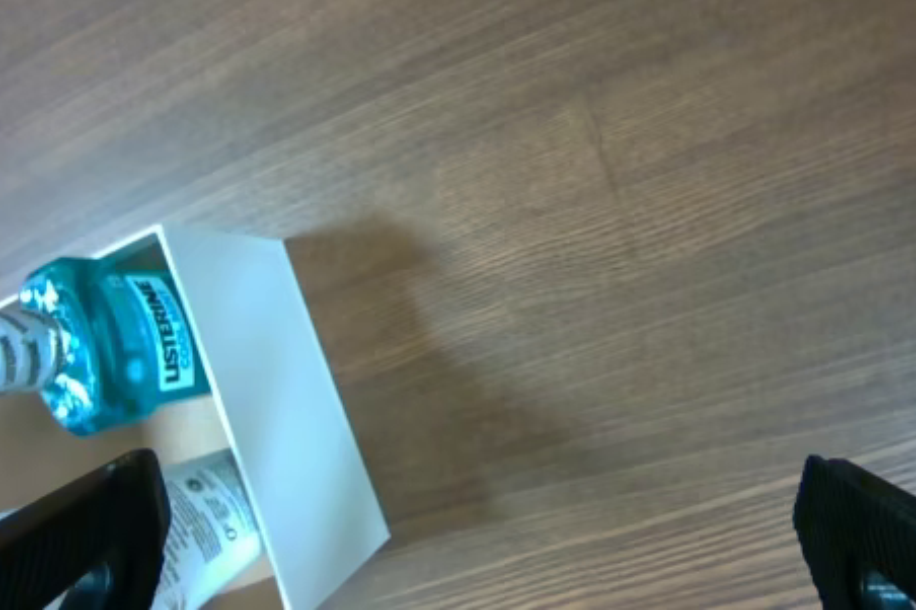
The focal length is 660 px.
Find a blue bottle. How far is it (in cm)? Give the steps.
Position in the image: (88, 345)
Endpoints: (30, 275), (83, 435)
Apparent span = √((83 − 30)² + (435 − 275)²) = 169 px
Physical span ≈ 7.0 cm
Distance = focal length × physical span / apparent span = 660 × 7.0 / 169 = 27.3 cm
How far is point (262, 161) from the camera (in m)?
0.403
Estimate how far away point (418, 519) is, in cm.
36.5
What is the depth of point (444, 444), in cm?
36.4
